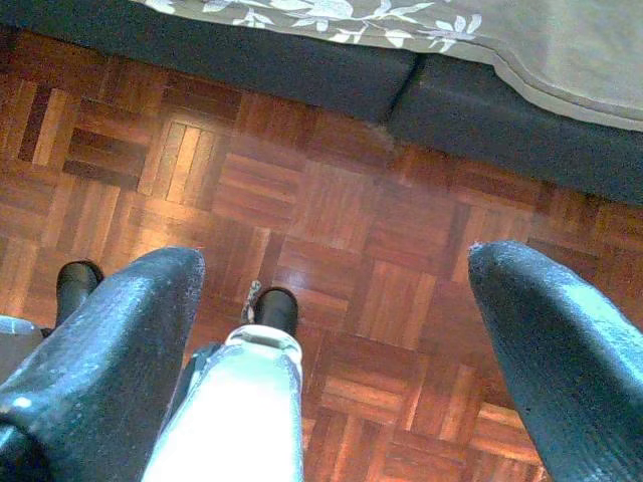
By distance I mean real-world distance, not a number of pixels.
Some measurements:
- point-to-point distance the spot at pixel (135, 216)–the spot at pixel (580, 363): 69.5 cm.
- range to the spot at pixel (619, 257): 70.4 cm.
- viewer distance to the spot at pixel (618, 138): 45.4 cm.
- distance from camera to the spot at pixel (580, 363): 6.4 cm.
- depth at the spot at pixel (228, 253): 67.3 cm.
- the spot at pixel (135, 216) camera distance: 66.4 cm.
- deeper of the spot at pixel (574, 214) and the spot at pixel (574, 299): The spot at pixel (574, 214).
